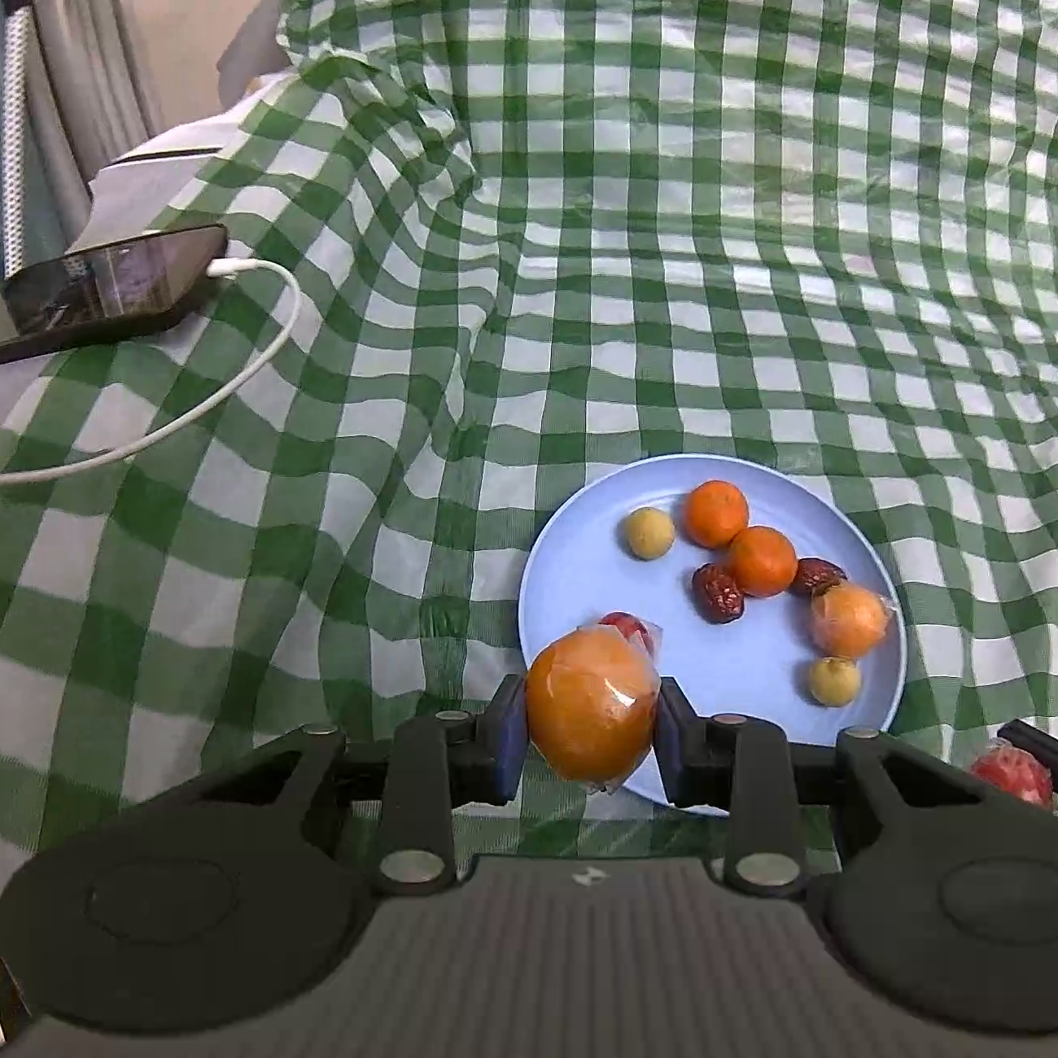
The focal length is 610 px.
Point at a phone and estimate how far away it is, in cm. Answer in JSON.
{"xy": [129, 288], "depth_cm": 19.4}
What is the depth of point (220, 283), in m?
0.232
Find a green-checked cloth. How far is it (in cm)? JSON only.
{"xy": [934, 262], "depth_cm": 51.2}
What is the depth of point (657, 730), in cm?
12.6
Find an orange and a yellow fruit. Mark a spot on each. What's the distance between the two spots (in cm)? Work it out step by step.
Orange: at (762, 556), depth ≈ 30.3 cm
Yellow fruit: at (649, 531), depth ≈ 31.7 cm
Gap in the image plane ≈ 5.9 cm
Depth gap = 31.7 - 30.3 = 1.4 cm
Straight-line distance = √(gap in the image plane² + depth gap²) = √(5.9² + 1.4²) = 6.1 cm
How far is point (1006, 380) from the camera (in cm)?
44.1
